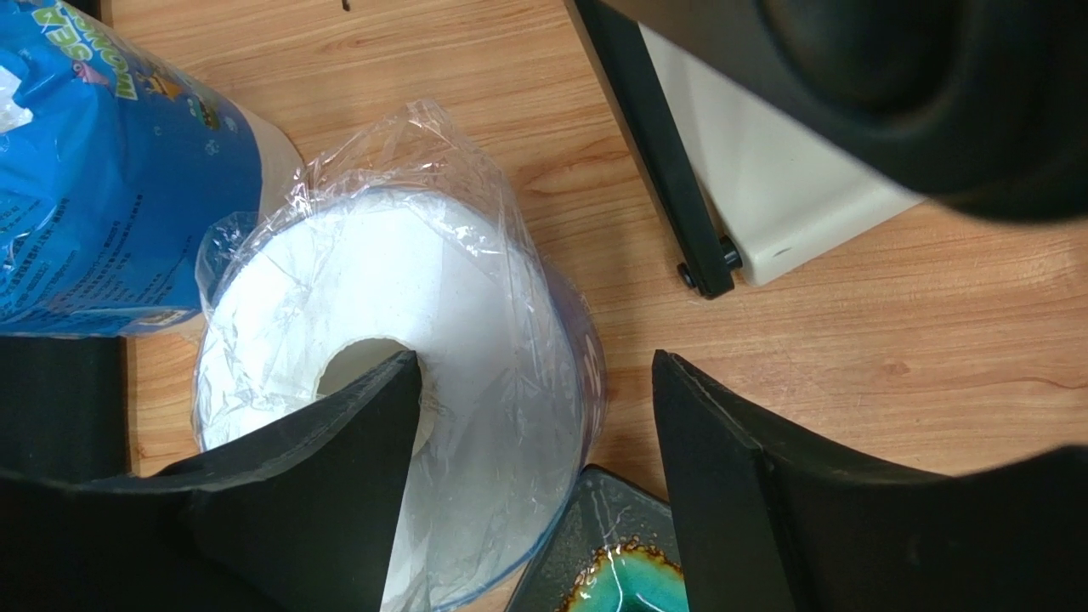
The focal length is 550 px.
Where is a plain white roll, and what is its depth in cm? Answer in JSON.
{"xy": [391, 270], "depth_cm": 14.1}
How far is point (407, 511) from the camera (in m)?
0.14
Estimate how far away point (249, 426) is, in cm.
14.6
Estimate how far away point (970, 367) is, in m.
0.21
